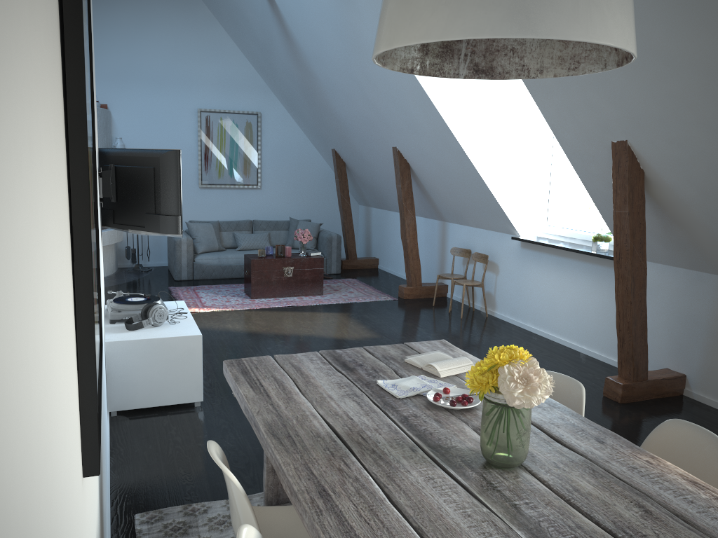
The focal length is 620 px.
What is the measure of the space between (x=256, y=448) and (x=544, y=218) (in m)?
4.09

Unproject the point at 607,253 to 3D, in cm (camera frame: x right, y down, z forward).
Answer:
(216, -14, 540)

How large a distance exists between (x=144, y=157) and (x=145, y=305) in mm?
1101

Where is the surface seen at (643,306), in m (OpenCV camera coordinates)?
(2.03, 0.27, 4.43)

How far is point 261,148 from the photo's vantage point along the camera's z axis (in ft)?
32.5

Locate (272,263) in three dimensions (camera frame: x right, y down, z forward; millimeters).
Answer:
(-1051, -64, 7548)

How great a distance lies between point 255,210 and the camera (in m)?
10.0

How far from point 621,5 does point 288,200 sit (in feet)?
29.4

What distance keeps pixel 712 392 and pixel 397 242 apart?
5391 mm

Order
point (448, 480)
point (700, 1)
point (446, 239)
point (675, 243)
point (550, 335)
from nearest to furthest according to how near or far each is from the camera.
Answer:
point (448, 480)
point (700, 1)
point (675, 243)
point (550, 335)
point (446, 239)

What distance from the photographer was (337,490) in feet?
5.58

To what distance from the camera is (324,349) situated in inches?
221

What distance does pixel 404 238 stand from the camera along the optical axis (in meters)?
7.72

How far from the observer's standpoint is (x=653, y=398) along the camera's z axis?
4.61 m

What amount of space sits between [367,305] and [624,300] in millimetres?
3466

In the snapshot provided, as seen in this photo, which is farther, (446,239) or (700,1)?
(446,239)

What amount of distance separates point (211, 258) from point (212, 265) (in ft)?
0.40

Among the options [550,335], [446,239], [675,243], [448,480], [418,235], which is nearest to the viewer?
[448,480]

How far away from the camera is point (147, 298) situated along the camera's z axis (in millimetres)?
4611

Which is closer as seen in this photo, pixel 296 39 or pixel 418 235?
pixel 296 39

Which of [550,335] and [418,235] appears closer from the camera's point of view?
[550,335]

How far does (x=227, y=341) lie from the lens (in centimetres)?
576

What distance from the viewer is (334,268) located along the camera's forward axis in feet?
30.6
